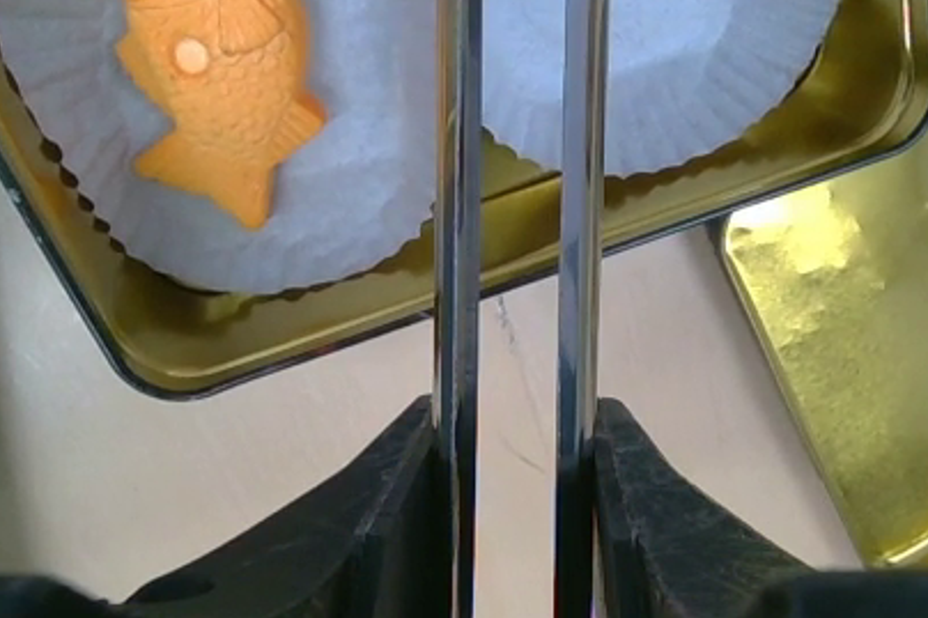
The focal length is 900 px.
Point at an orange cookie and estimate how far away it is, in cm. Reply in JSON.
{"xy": [214, 47], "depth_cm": 17.4}
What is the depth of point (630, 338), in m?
0.251
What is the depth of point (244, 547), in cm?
8.5
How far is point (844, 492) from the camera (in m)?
0.296
